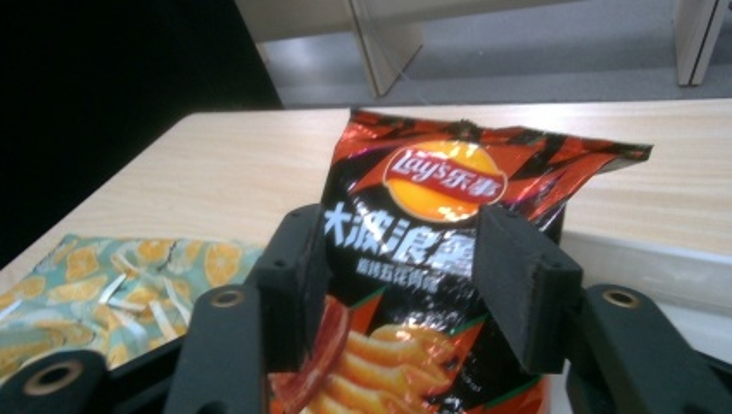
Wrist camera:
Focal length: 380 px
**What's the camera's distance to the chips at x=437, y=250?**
0.162 m.

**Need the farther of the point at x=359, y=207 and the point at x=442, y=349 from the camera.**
The point at x=359, y=207.

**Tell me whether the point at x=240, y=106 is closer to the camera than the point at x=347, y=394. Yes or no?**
No.

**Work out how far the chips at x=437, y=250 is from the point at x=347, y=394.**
0.077 m.

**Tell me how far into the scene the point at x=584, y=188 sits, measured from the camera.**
0.292 m.

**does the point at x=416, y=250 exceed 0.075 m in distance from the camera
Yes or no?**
Yes.

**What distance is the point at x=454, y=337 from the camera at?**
0.147 m.

